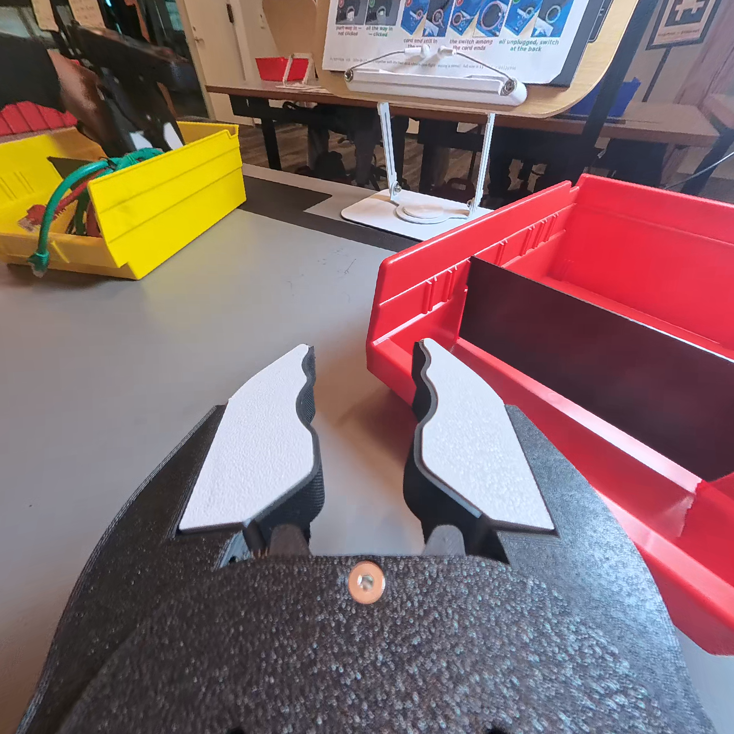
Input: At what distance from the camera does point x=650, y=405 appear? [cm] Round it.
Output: I'd say 19 centimeters.
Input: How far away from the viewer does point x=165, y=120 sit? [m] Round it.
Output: Point x=165, y=120 sits about 0.42 meters away.
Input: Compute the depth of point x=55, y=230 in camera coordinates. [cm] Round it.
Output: Point x=55, y=230 sits about 38 centimeters away.
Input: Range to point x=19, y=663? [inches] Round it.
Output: Depth: 5 inches.
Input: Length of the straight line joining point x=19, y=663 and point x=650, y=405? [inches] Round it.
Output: roughly 14 inches
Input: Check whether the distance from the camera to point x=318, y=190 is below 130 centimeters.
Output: Yes.
